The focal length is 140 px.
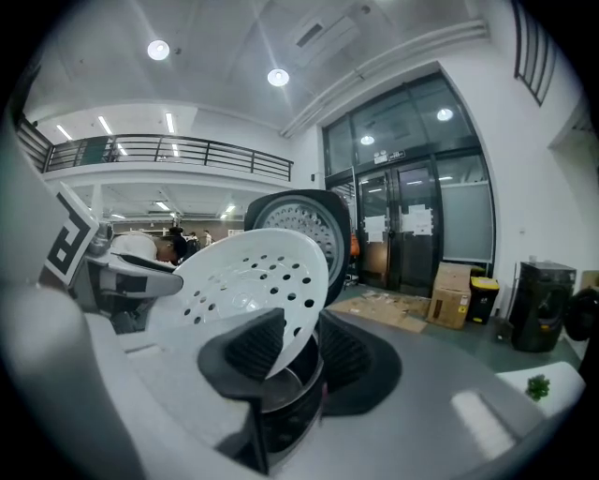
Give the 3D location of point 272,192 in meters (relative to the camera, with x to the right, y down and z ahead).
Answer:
(-0.801, -1.355, 3.812)

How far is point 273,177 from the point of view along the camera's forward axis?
3.755 m

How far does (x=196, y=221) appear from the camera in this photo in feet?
20.670

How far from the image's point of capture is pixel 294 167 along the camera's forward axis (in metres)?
4.276

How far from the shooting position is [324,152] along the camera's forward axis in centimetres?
364.1

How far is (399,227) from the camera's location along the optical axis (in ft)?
7.628

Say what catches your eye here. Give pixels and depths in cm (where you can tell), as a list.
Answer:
- lid (304, 222): 29.1 cm
- pot (279, 395)
- tray (245, 280): 16.7 cm

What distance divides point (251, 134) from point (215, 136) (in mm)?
1054

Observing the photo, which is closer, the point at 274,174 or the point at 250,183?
the point at 250,183

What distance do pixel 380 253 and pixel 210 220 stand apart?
7.789 m

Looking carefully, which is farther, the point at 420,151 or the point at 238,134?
the point at 238,134

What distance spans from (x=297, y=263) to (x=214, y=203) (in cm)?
565.2

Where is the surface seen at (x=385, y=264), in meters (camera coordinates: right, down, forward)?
(1.667, 0.476, 2.557)

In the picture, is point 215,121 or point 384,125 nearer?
point 384,125

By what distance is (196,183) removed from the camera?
2.617 metres

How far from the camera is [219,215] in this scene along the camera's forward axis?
652.0 centimetres

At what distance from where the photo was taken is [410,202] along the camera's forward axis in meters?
2.132

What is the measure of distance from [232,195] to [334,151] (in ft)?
10.406
